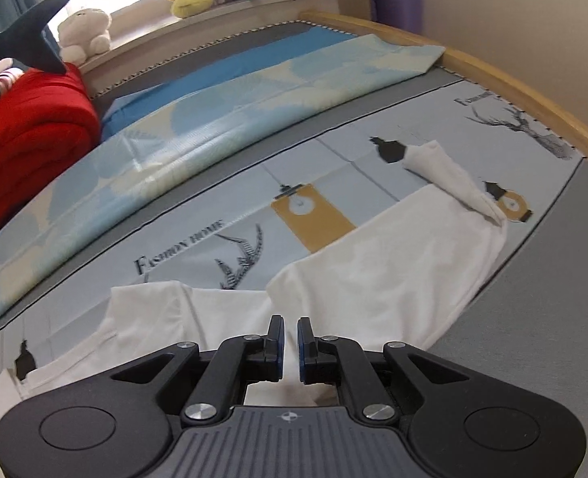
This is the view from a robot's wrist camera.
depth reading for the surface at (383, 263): 11.7 inches
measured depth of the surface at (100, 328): 11.4 inches
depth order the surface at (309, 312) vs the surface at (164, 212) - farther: the surface at (164, 212)
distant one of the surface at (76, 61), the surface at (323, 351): the surface at (76, 61)
